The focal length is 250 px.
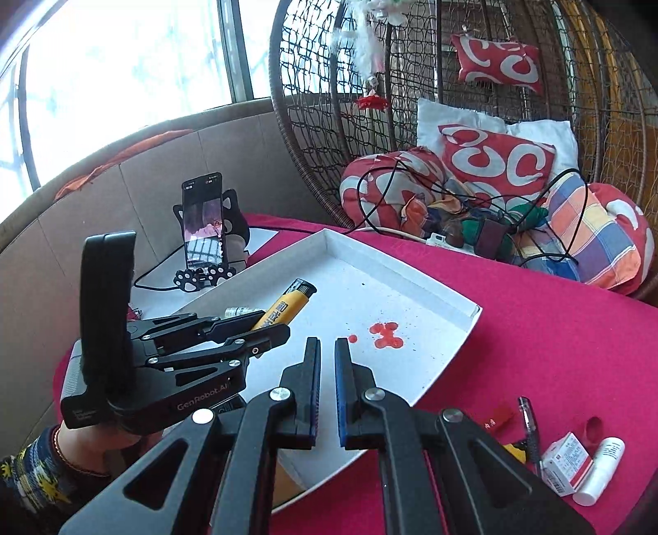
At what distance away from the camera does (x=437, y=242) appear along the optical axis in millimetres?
381

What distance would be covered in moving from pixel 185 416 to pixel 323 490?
12.5cm

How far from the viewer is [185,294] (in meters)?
0.361

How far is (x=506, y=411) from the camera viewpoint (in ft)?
0.505

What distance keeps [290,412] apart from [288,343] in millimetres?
201

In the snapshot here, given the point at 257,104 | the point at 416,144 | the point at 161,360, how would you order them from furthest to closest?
the point at 416,144 → the point at 257,104 → the point at 161,360

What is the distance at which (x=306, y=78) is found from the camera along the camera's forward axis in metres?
0.465

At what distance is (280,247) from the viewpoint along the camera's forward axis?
433mm

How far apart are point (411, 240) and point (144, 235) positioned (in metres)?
0.515

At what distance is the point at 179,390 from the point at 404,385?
187mm

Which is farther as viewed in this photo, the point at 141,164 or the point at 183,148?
the point at 183,148

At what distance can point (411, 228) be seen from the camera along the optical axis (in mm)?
422

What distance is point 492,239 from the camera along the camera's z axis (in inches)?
13.03

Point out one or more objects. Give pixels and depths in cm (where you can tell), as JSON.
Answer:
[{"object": "tray", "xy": [427, 288], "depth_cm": 26.7}, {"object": "white bottle", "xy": [600, 469]}, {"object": "small box", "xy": [569, 461]}, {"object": "pen", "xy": [530, 432]}]

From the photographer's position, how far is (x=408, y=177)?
46.0 cm

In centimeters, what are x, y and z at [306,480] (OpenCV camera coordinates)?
(-1.6, 16.2, 15.5)

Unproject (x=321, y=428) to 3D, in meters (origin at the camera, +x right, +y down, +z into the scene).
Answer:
(-0.004, 0.130, 0.192)

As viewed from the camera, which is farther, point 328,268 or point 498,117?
point 498,117
